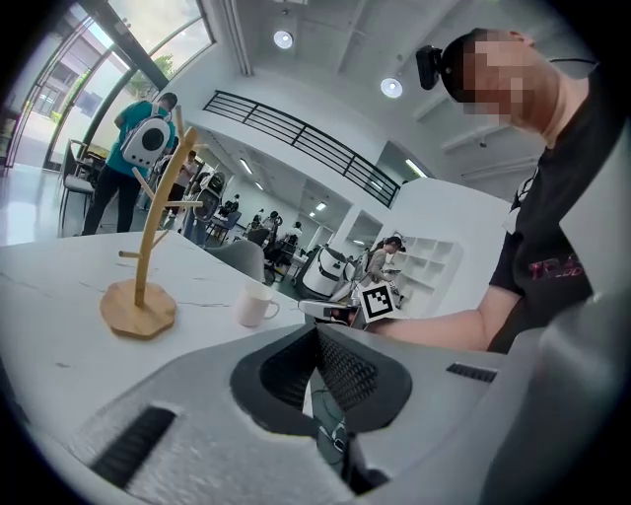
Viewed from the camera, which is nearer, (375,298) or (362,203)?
(375,298)

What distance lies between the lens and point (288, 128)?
10.064 ft

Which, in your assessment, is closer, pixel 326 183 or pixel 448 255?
pixel 448 255

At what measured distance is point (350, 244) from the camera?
183.85 inches

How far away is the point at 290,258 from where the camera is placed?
3.358 metres

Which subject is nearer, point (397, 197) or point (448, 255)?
point (448, 255)

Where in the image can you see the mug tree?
(148, 258)

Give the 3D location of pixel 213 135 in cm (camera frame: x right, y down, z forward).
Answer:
(-303.6, -343.5, 327.7)

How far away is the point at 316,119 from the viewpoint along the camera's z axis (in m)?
3.051

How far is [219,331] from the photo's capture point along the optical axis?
0.272m

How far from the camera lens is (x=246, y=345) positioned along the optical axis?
2.79 inches

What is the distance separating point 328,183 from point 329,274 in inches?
84.87

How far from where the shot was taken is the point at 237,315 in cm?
34.2

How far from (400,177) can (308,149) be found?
2.619 meters

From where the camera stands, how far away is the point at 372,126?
3.135m

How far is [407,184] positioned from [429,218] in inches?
61.79

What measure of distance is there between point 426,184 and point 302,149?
296.6 centimetres

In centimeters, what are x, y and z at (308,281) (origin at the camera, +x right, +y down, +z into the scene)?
(-12.7, 58.0, 270.2)

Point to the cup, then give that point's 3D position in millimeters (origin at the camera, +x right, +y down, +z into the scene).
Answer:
(256, 303), at (-142, 130, 338)
